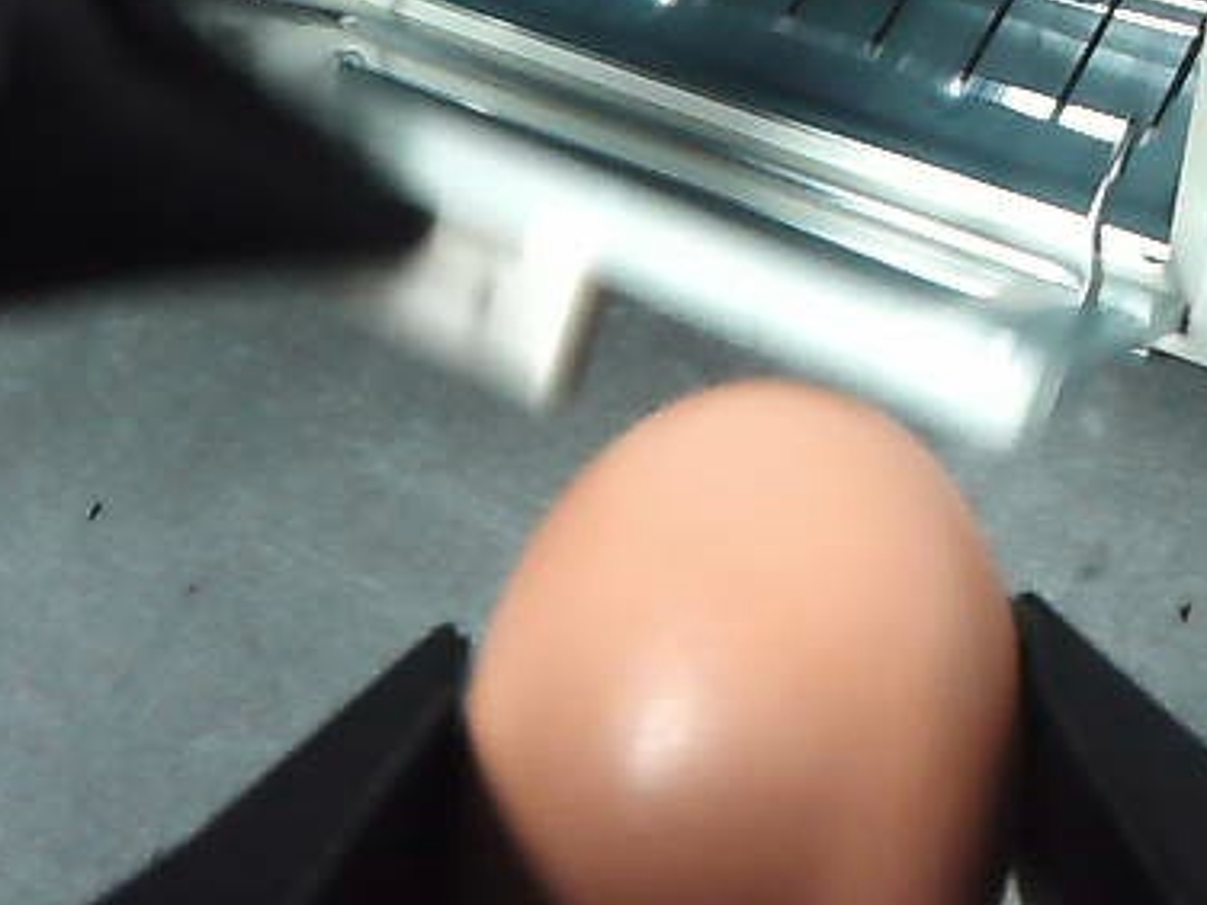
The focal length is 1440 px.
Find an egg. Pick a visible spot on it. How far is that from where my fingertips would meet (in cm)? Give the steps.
Where the fingertips would meet: at (740, 657), depth ≈ 12.3 cm
Egg: at (743, 698), depth ≈ 9.8 cm
Forward = object depth - fingertip depth = 9.8 - 12.3 = -2.5 cm
Right of the fingertips ≈ 0.0 cm
Down from the fingertips ≈ -0.3 cm
Straight-line distance = √(forward² + right² + down²) = √((-2.5)² + 0.0² + (-0.3)²) = 2.5 cm
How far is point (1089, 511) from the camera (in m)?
0.375
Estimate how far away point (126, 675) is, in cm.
39.2
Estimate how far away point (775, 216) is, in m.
0.413
